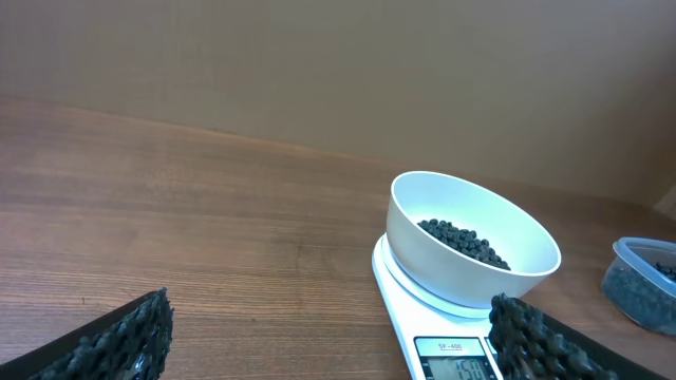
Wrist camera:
From the lens, the display at pixel (463, 365) is about 0.28m away.
Measured across, the bowl at pixel (433, 195) comes to 0.14m.
The real-world distance between the bowl at pixel (433, 195) and the display at pixel (463, 365) is approximately 0.19m.
From the camera's viewpoint, the closer of the bowl at pixel (433, 195) and the scale is the scale.
